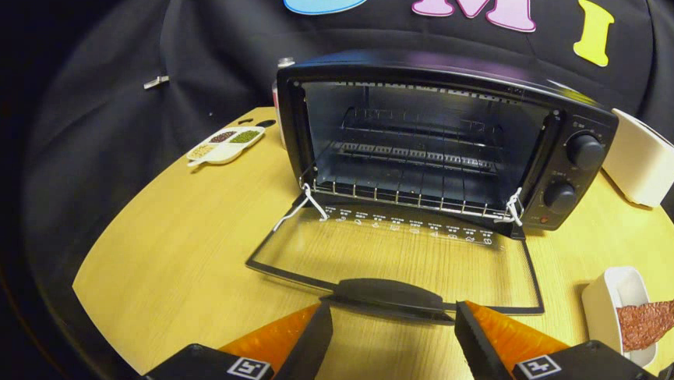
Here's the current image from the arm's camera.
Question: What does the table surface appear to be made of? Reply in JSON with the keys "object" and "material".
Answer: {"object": "table surface", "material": "wood"}

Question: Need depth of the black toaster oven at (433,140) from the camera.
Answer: 0.347 metres.

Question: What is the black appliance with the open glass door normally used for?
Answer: Toasting, baking or heating food

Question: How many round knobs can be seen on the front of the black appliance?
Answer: Two knobs

